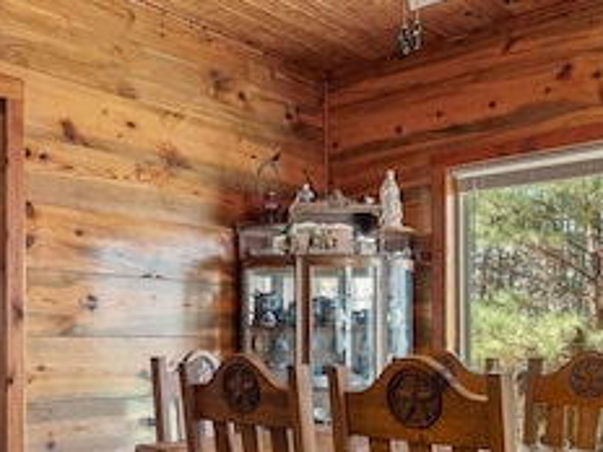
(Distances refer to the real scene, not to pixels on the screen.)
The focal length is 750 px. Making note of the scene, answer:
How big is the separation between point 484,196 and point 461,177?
167 millimetres

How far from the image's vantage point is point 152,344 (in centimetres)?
382

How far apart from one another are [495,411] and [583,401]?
4.32 ft

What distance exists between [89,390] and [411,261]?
6.34 feet

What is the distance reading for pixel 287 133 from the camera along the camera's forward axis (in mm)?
4749

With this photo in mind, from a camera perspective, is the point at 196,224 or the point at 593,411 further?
the point at 196,224

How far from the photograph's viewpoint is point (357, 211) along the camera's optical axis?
415 centimetres

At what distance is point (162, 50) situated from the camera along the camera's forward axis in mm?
4064

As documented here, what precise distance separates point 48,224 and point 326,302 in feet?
4.86

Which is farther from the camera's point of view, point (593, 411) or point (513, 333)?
point (513, 333)

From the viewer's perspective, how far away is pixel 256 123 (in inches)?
179

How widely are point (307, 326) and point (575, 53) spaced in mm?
1929

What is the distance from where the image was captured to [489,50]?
4298mm

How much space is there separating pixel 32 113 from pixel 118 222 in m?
0.64

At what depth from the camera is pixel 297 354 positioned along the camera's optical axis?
4047mm

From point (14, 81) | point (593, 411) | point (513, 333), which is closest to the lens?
point (593, 411)

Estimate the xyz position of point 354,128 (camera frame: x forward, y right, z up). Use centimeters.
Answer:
(485, 32, 58)

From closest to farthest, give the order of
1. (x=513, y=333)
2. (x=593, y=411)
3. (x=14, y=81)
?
(x=593, y=411) < (x=14, y=81) < (x=513, y=333)

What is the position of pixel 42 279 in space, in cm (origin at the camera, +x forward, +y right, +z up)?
(335, -117, -25)

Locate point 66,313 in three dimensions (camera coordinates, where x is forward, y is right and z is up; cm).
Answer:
(343, -110, -42)

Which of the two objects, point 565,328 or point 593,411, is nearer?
point 593,411

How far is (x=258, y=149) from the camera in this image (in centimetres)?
455

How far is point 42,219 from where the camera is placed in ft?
11.1
